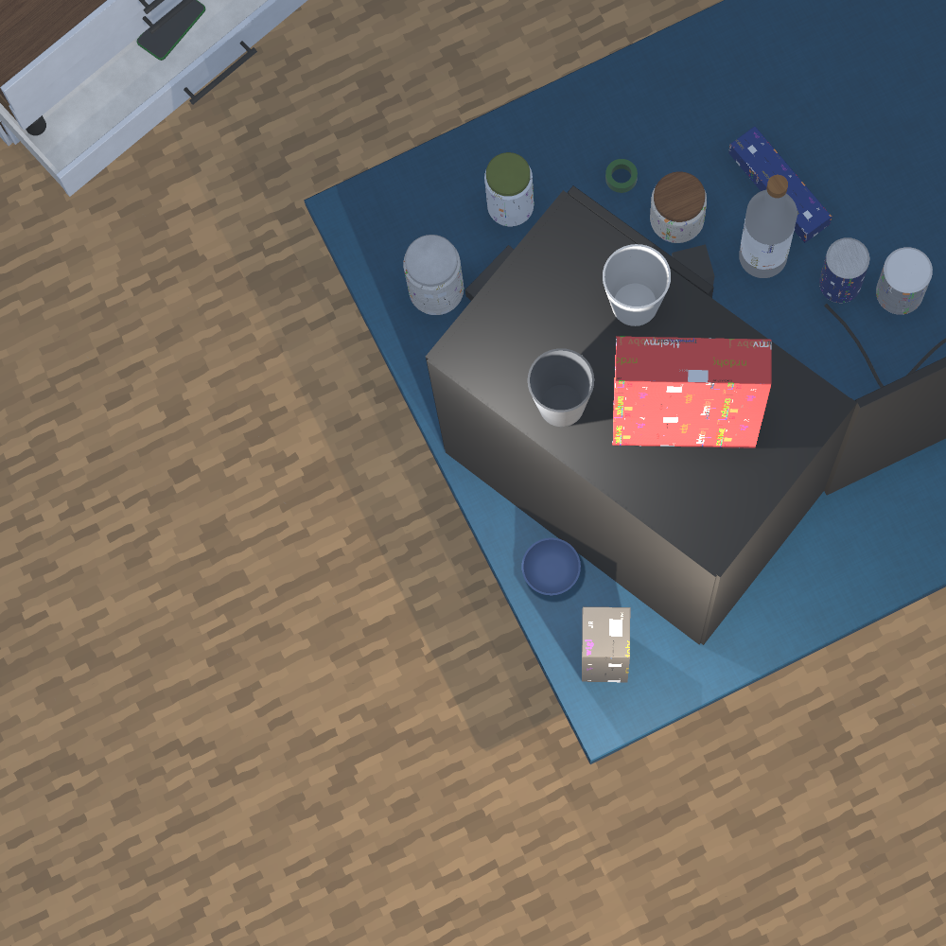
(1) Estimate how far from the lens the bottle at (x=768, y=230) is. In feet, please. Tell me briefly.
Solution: Roughly 12.0ft from the viewpoint.
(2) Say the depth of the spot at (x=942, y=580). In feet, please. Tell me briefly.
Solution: 12.2ft.
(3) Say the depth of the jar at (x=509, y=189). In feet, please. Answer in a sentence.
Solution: That's 12.3ft.
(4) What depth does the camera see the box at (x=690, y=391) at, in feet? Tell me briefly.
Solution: 10.0ft.
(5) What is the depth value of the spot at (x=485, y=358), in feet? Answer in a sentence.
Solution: It's roughly 10.9ft from the lens.
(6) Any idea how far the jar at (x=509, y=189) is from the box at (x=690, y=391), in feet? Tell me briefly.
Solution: ~2.7ft
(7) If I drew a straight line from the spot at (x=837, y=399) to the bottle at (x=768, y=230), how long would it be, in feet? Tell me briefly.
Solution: Best guess: 1.5ft.
